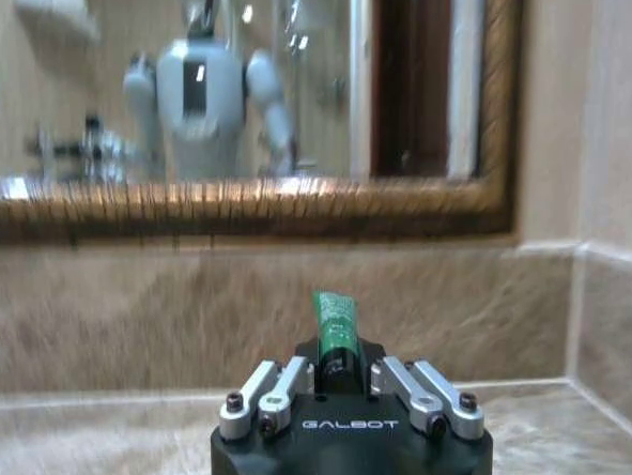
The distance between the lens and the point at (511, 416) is 0.36 meters.
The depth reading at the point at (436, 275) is 0.40 meters.
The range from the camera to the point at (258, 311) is 0.39 meters.
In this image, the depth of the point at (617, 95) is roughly 0.36 meters.
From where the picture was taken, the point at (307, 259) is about 0.39 meters away.
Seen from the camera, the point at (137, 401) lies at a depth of 0.39 meters.
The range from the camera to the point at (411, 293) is 0.40 meters.
